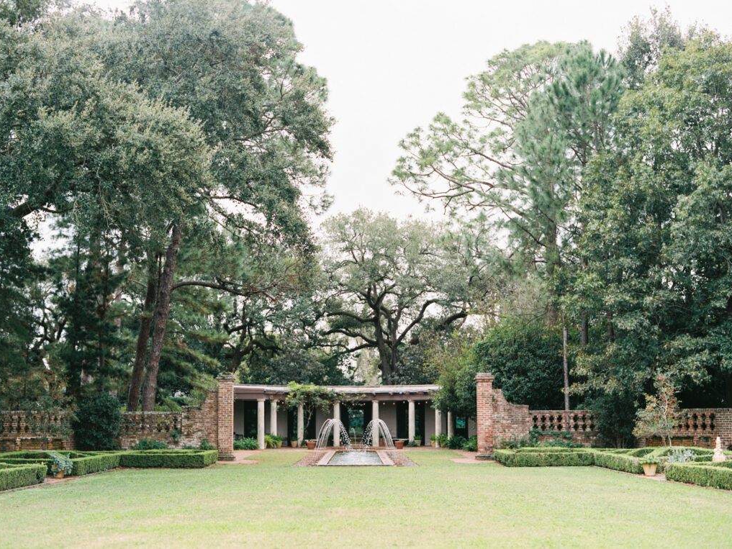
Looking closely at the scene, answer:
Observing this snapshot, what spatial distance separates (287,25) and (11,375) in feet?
46.3

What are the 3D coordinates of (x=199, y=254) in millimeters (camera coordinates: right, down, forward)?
(-5965, -722, 25294)

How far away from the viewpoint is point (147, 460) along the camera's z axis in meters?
18.6

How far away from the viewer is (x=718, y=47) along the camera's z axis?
1854 centimetres

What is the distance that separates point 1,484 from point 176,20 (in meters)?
13.1

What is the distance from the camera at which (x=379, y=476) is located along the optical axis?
15.1 m

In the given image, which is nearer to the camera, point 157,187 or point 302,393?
point 157,187

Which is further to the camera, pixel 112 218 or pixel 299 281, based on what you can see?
pixel 299 281

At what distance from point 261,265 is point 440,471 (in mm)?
9984

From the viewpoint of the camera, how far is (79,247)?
23073 mm

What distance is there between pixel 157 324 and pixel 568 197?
13.8 m

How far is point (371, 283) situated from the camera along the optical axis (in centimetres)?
3681

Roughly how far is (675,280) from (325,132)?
36.3ft

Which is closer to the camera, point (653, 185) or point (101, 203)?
point (101, 203)

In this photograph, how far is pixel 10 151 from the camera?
1448 cm

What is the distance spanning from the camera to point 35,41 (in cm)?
1494

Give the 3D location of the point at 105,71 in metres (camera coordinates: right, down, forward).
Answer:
(-7.05, -5.49, 19.07)

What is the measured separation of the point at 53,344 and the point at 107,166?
13131 millimetres

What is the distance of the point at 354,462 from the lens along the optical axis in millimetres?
19875

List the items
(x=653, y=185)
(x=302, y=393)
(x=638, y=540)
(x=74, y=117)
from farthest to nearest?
(x=302, y=393) → (x=653, y=185) → (x=74, y=117) → (x=638, y=540)

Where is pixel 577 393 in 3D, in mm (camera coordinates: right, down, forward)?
(6317, 3546, 21050)

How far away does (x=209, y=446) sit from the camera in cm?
2050

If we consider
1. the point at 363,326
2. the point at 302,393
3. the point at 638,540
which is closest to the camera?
the point at 638,540
